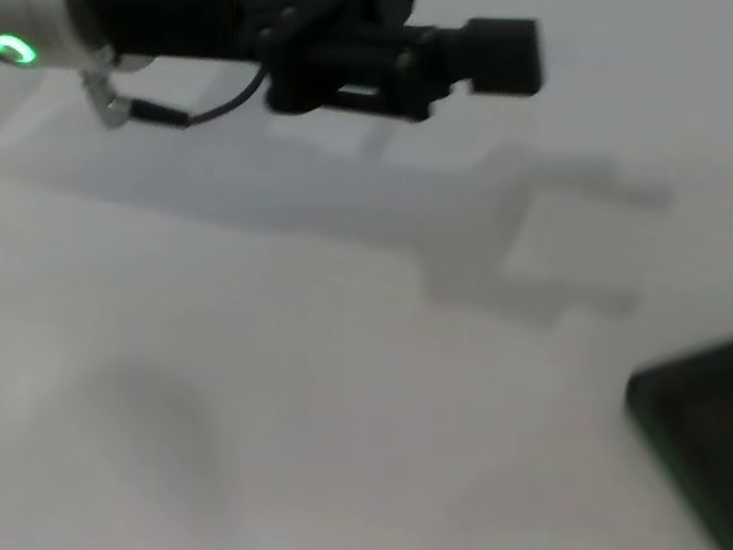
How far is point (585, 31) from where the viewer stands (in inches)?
19.50

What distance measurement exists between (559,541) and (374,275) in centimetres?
13.4

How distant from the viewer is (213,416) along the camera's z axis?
0.379 metres

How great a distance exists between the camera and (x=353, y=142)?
465 mm

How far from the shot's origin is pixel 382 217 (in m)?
0.434

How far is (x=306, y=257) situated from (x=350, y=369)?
0.062 m

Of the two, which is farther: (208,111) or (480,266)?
(208,111)

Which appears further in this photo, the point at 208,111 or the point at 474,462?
the point at 208,111

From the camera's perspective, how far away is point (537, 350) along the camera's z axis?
1.256 feet

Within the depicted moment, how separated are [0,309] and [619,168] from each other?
274 mm

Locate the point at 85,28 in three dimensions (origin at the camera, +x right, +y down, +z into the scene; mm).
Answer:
(-85, -75, 302)

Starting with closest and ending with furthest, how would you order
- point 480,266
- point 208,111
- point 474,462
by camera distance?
point 474,462, point 480,266, point 208,111

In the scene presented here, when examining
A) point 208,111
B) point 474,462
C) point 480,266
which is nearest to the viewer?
point 474,462

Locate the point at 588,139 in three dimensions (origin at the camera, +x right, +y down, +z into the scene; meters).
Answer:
(0.101, -0.061, 0.449)

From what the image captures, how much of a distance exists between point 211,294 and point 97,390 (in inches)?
2.40

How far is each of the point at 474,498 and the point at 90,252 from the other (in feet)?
0.667

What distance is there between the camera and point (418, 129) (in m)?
0.466

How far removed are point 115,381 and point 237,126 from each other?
14.7 centimetres

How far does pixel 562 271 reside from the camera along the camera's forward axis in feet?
1.328

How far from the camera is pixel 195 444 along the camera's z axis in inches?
14.66

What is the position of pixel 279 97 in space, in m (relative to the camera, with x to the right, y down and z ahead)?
(-0.024, -0.050, 0.277)

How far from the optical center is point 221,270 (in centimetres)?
42.4
